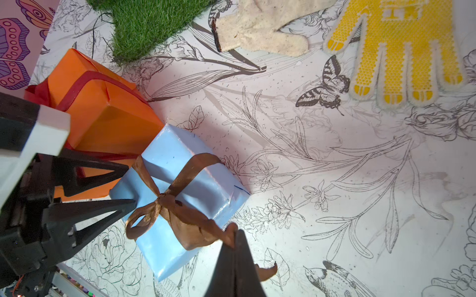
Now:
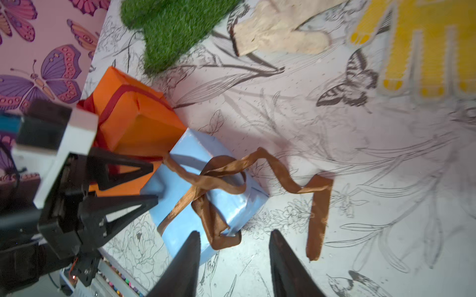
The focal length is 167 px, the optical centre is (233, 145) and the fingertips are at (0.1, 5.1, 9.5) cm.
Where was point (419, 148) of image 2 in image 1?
[382, 148]
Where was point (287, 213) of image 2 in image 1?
[267, 210]
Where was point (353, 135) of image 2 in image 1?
[328, 135]
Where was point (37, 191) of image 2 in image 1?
out of view
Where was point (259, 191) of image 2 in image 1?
[241, 189]
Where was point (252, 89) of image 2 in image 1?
[234, 86]
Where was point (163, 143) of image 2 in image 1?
[137, 139]
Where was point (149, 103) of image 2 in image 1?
[120, 94]
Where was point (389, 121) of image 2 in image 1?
[358, 123]
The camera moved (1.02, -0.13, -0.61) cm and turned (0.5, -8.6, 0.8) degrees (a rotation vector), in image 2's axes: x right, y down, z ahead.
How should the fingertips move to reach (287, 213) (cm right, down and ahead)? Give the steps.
Same point in image 1: (267, 210)
Lens distortion: small
Corrected for the turn = (267, 210) rotated by (-0.5, 8.6, -0.8) degrees = (295, 214)
Parallax in x = 295 - 287 = 8 px, too small to triangulate
Estimated depth ~ 24.2 cm
Right of the camera ~ 7.8 cm
Down from the camera ~ 9.1 cm
From the fingertips = (right, down, depth) - fingertips = (7.8, 9.1, 24.2) - (0.1, 5.1, 9.5) = (7.7, 4.0, 14.7) cm
Between the fingers? no
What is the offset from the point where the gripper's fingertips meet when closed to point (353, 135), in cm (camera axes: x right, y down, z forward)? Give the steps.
Same point in image 1: (328, 135)
Lens distortion: small
Corrected for the turn = (328, 135) rotated by (-0.5, 8.6, -0.8) degrees = (364, 134)
Parallax in x = 364 - 353 = 11 px
Pixels from centre = 364 - 233 = 131 px
Depth = (focal length * move right - pixels from centre * move ahead) / parallax = (167 * 1.02 - 131 * (-0.61)) / 11 = (170.34 - (-79.91)) / 11 = 250.25 / 11 = 22.8 cm
Right of the camera = (x - centre x) * depth / focal length = (353 - 233) * 22.8 / 167 = 16.4 cm
Down from the camera = (y - centre y) * depth / focal length = (135 - 145) * 22.8 / 167 = -1.4 cm
From the fingertips = (right, down, depth) - fingertips = (16.4, -1.4, 22.8) - (0.1, 5.1, 9.5) = (16.3, -6.5, 13.3) cm
Between the fingers? no
